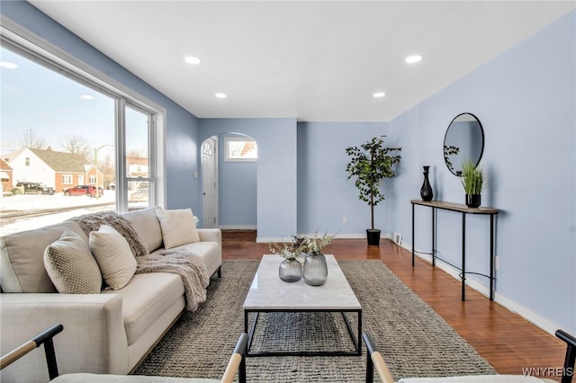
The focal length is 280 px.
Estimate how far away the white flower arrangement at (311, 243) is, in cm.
215.6
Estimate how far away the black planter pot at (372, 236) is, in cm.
487.1
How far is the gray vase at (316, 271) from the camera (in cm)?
206.4
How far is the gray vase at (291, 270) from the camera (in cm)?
212.3
